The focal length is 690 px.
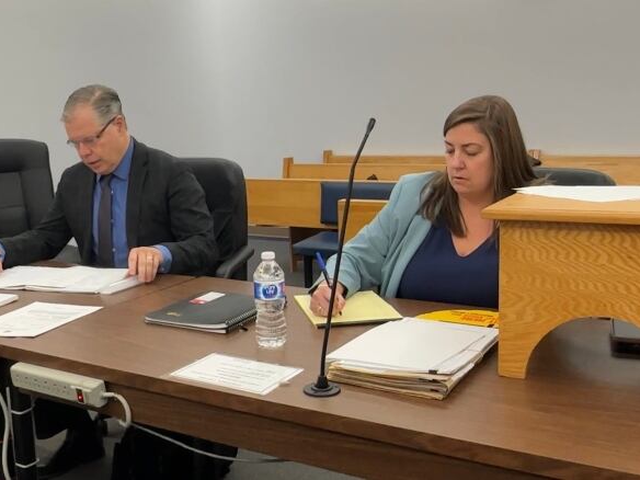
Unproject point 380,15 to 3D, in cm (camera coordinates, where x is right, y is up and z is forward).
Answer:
(48, 176, 547)

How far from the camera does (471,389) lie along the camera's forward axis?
1.09 meters

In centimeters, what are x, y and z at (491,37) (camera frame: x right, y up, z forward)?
(126, 149, 519)

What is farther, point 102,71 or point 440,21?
point 440,21

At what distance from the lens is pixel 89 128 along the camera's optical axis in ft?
6.82

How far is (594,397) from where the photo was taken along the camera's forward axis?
3.47 ft

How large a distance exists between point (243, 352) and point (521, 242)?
0.54m

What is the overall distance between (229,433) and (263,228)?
190 inches

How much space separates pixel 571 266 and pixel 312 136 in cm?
485

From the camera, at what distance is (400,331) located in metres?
1.33

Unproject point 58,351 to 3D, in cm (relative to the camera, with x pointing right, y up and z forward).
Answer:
(-50, -21, 130)

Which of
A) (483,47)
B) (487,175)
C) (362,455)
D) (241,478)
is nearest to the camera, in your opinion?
(362,455)

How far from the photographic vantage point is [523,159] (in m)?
1.79

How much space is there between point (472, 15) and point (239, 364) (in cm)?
459

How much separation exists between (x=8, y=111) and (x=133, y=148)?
6.28ft

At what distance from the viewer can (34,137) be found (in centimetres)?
391

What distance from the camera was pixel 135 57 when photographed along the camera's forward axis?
4681mm

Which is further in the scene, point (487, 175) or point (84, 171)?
point (84, 171)

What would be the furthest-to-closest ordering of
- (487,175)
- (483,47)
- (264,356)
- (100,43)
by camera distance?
(483,47) > (100,43) > (487,175) > (264,356)

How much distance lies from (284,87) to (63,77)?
218cm

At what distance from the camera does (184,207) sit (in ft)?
7.34

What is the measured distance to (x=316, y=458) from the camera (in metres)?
1.05

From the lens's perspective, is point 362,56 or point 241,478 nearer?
point 241,478
